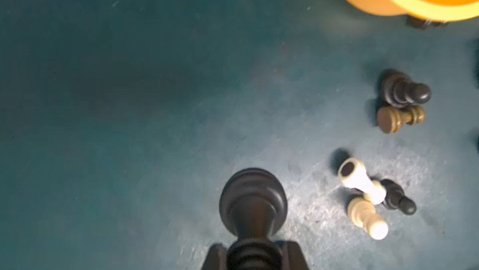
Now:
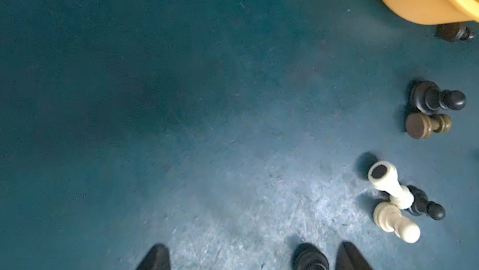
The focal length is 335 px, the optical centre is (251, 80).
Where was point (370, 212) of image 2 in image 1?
[344, 207]
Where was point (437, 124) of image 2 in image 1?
[409, 116]
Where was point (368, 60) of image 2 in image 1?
[333, 57]
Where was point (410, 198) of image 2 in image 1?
[382, 193]
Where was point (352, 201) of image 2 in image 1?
[324, 198]
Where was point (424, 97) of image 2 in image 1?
[392, 90]
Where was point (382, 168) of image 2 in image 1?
[350, 166]
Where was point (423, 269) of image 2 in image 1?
[404, 261]
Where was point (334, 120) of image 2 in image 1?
[300, 120]
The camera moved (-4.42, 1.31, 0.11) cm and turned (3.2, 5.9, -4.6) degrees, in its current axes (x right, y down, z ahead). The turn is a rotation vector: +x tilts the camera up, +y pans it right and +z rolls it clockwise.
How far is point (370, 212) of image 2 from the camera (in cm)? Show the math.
Same point in image 1: (344, 207)
Lens distortion: small, but non-square pixels can throw off triangulation
Depth ≈ 20.8 cm
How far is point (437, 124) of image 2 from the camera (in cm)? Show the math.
Same point in image 1: (409, 116)
Lens distortion: small
With the camera's turn undone = (409, 116) rotated by (-3.2, -5.9, 4.6) degrees = (366, 144)
Parallax in x = 366 - 437 = -71 px
Pixels from centre = 366 - 251 = 115 px
Depth = (focal length × move right - pixels from centre × move ahead) / parallax = (335 × (-4.42) - 115 × 0.11) / (-71) = (-1480.7 - 12.65) / (-71) = -1493.35 / (-71) = 21.0 cm
